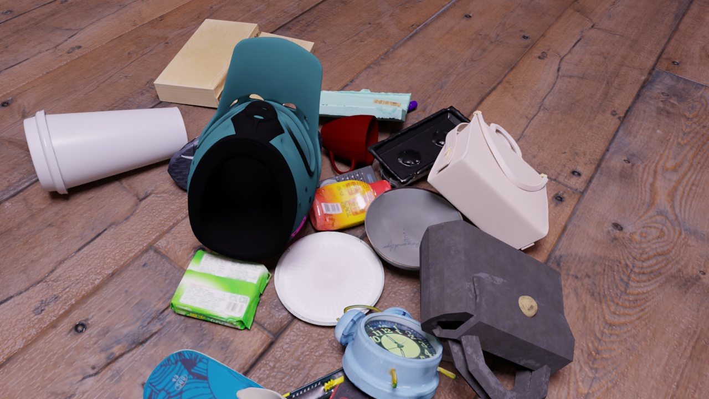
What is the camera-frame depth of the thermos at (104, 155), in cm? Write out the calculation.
Edge pixels: (31, 159), (179, 109)
Real size across the view ≈ 25.3 cm
Apparent size = √((179 - 31)² + (159 - 109)²) = 156 px
Focal length ≈ 510 px
Depth = focal length × real size / apparent size = 510 × 25.3 / 156 = 82.7 cm
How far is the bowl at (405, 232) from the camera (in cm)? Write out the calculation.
Edge pixels: (437, 193), (380, 257)
Real size across the view ≈ 12.7 cm
Apparent size = √((437 - 380)² + (257 - 193)²) = 86 px
Depth = focal length × real size / apparent size = 510 × 12.7 / 86 = 75.3 cm
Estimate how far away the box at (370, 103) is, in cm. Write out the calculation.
Edge pixels: (320, 100), (409, 106)
Real size across the view ≈ 16.7 cm
Apparent size = √((409 - 320)² + (106 - 100)²) = 89 px
Depth = focal length × real size / apparent size = 510 × 16.7 / 89 = 95.7 cm
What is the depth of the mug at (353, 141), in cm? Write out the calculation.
Edge pixels: (346, 116), (346, 172)
Real size across the view ≈ 9.6 cm
Apparent size = 172 - 116 = 56 px
Depth = focal length × real size / apparent size = 510 × 9.6 / 56 = 87.4 cm
